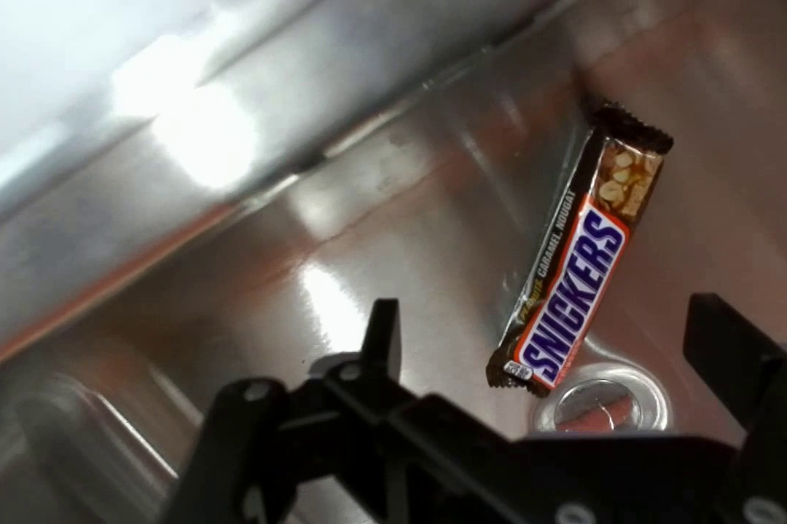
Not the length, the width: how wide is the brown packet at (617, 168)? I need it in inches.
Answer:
1.2 inches.
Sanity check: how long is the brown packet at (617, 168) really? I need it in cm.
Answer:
12.4 centimetres.
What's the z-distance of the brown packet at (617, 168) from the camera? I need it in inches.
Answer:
8.1 inches.
